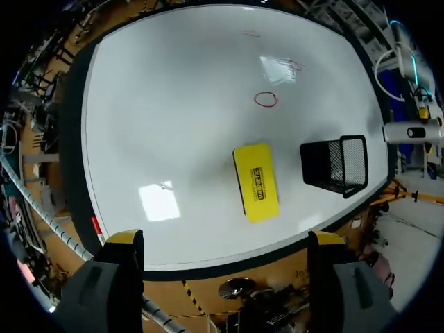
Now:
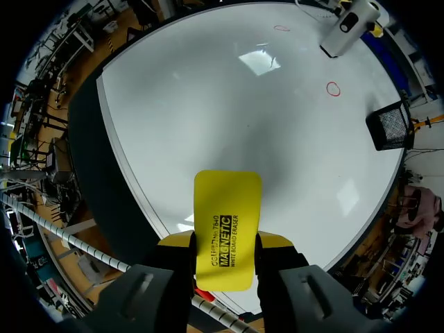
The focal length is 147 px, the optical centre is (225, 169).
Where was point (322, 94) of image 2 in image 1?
[244, 100]
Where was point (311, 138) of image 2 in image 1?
[201, 134]
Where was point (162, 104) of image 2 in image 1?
[117, 80]
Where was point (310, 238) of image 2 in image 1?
[173, 222]
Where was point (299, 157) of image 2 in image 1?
[181, 146]
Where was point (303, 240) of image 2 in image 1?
[166, 219]
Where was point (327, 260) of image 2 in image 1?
[194, 257]
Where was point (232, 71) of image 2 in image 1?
[169, 65]
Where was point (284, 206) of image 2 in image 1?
[155, 180]
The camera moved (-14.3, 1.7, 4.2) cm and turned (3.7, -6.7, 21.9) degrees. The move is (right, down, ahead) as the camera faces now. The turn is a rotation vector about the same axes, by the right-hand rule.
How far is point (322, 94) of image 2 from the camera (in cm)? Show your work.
Same point in image 1: (244, 100)
Lens distortion: too large to triangulate
Estimated depth ≈ 17.6 cm
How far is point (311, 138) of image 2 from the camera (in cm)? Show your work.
Same point in image 1: (201, 134)
Lens distortion: too large to triangulate
Estimated depth ≈ 17.4 cm
